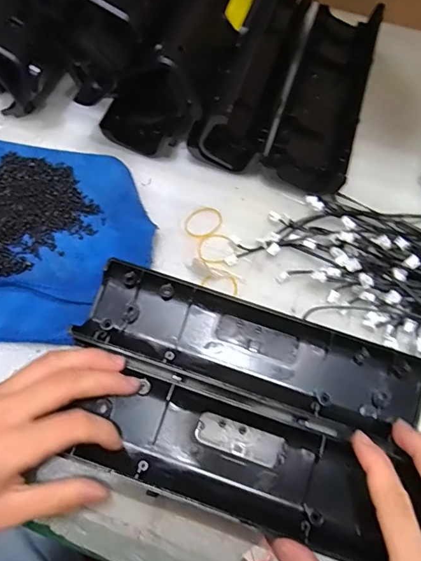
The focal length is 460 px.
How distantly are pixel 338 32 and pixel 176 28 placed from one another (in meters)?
0.238

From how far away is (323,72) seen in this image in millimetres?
471

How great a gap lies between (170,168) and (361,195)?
0.172 metres

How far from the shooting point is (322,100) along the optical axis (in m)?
0.453

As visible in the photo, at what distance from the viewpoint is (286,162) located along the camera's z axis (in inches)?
15.91

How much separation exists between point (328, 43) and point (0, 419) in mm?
474

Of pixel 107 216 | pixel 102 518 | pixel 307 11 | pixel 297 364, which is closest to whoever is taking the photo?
pixel 102 518

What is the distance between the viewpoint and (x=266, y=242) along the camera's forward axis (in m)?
0.370

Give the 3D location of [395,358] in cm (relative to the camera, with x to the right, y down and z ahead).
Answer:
(13.1, 5.5, 32.4)

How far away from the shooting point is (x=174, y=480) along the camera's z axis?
0.969 feet

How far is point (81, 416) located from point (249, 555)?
0.136m

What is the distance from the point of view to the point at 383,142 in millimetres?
436

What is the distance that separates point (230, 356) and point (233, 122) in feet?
0.711

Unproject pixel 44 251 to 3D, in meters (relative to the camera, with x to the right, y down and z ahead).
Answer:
(-0.133, -0.023, 0.364)

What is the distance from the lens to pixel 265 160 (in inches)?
15.37

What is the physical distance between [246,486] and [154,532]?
6.5 cm

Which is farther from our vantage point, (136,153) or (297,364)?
(136,153)

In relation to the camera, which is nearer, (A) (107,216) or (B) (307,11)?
(A) (107,216)

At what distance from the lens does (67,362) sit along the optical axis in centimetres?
28.5

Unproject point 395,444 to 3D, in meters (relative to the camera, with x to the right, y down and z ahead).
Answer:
(0.115, 0.101, 0.283)

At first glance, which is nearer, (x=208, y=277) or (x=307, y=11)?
(x=208, y=277)

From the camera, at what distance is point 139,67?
344 millimetres

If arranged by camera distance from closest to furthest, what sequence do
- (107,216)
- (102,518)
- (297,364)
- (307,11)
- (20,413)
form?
1. (20,413)
2. (102,518)
3. (297,364)
4. (107,216)
5. (307,11)
